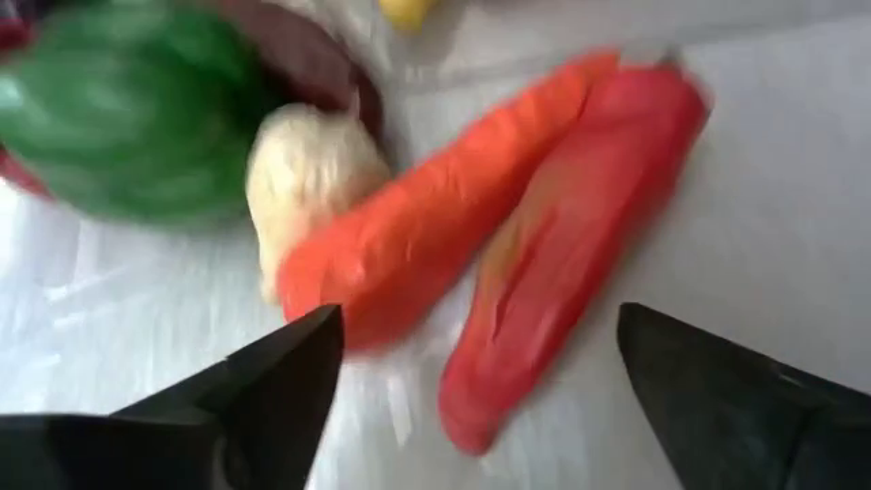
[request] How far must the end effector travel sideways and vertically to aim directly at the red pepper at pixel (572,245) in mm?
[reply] 23 mm to the right and 18 mm up, roughly.
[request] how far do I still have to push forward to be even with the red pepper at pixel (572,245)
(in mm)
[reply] It's 9 mm.
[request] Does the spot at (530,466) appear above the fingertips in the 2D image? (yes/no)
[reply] No.
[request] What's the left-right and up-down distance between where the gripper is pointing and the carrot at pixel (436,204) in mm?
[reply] Move 11 mm to the left and 24 mm up to align with the carrot at pixel (436,204).
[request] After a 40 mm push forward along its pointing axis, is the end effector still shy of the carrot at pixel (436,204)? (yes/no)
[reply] No
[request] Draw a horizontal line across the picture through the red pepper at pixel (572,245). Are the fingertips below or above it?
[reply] The fingertips appear below the red pepper at pixel (572,245) in the picture.
